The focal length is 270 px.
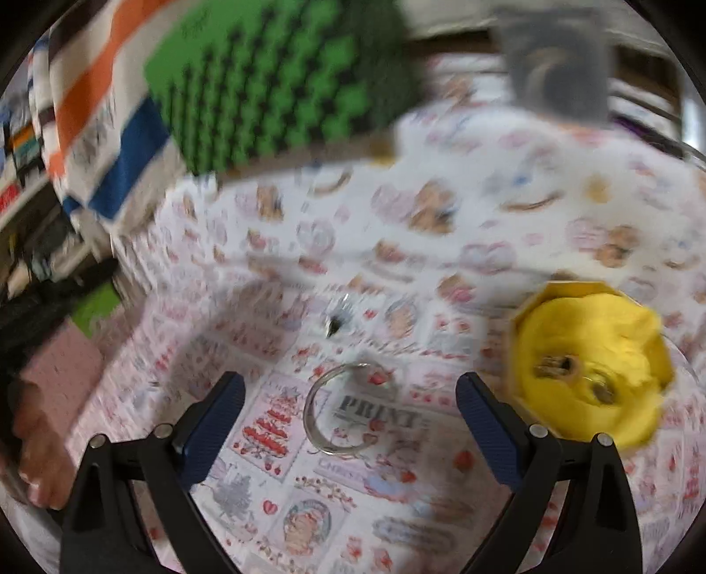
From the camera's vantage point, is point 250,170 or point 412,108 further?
point 250,170

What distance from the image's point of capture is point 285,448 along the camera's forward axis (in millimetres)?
153

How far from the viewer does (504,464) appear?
0.06m

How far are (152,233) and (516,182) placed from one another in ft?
1.56

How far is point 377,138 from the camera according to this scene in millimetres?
137

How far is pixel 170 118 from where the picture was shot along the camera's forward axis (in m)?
0.14

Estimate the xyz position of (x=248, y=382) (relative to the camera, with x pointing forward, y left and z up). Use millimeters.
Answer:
(197, 82, -67)

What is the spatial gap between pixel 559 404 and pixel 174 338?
1.158ft

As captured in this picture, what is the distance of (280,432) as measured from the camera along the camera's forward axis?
6.39 inches

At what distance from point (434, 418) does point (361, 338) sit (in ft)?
0.28

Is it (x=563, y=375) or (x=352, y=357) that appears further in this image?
(x=352, y=357)

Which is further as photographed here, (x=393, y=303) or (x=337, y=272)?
(x=337, y=272)

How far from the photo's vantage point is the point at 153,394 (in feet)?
0.69

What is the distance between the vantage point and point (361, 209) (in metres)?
0.18

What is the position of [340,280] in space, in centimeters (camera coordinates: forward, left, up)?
(25.4, 1.0, 1.7)

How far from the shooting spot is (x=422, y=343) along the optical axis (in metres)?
0.19

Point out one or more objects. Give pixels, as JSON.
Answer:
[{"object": "silver metal bangle", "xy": [349, 409]}, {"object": "yellow-lined octagonal cardboard box", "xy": [589, 367]}]

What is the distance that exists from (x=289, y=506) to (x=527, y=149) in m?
0.24
